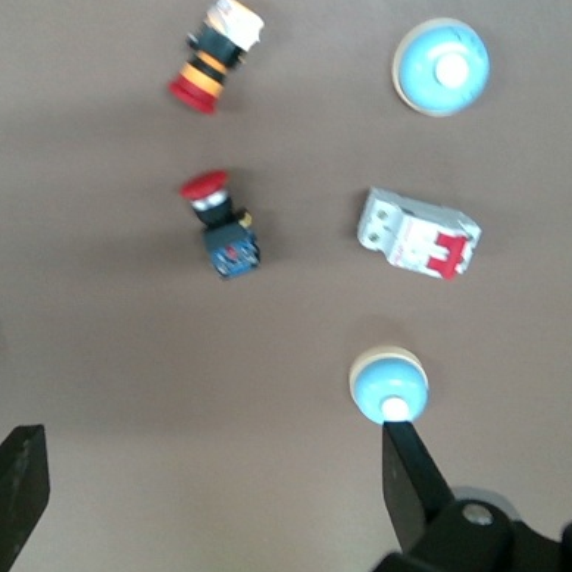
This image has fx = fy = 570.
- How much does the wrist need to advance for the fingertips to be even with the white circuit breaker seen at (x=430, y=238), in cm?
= 21.9
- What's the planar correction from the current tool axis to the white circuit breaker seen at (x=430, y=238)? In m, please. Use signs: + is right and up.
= [0.132, 0.026]
